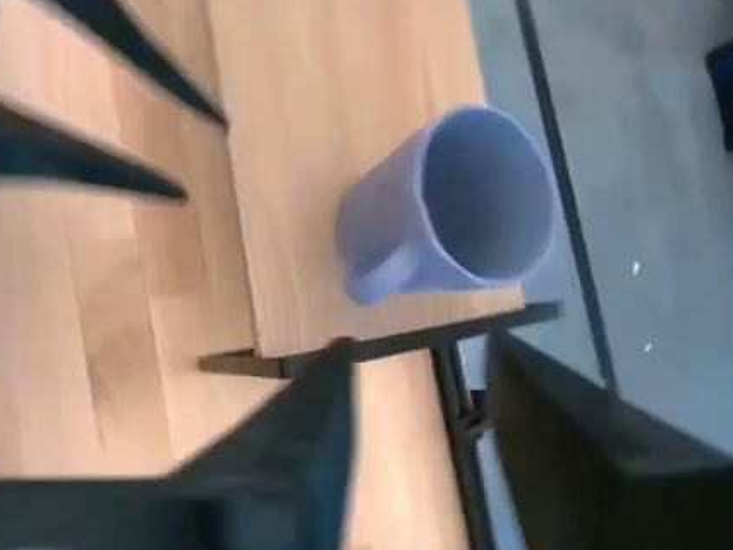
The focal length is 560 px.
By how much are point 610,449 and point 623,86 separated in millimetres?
2557

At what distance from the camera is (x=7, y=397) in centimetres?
36.2

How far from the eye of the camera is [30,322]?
374 millimetres

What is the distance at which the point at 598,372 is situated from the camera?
1.96 meters

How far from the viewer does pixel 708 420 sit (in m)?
2.23

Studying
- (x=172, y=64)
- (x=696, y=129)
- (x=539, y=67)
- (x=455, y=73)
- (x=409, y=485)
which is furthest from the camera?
(x=696, y=129)

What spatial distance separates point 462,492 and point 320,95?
378 millimetres

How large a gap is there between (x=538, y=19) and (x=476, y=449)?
1989 mm

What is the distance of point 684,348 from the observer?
7.276ft

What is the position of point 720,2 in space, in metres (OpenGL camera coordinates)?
(1.759, 1.353, -2.778)

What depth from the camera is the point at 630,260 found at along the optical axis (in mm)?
2126

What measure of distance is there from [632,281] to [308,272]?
206.9cm

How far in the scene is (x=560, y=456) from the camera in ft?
0.23

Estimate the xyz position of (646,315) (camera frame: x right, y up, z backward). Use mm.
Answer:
(1059, -152, -2125)

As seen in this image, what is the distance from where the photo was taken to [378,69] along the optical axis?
366 mm

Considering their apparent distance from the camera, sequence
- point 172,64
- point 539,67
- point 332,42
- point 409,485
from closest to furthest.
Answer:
1. point 172,64
2. point 332,42
3. point 409,485
4. point 539,67

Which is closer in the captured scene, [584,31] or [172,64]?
[172,64]

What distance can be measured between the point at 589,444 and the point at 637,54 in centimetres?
273.2

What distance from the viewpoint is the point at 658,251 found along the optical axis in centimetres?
222.5

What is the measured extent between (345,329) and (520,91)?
1863mm

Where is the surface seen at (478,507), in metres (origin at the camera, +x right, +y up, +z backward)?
(0.103, -0.215, -0.518)

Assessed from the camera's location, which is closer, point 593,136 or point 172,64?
point 172,64

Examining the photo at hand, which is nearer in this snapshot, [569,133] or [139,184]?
[139,184]
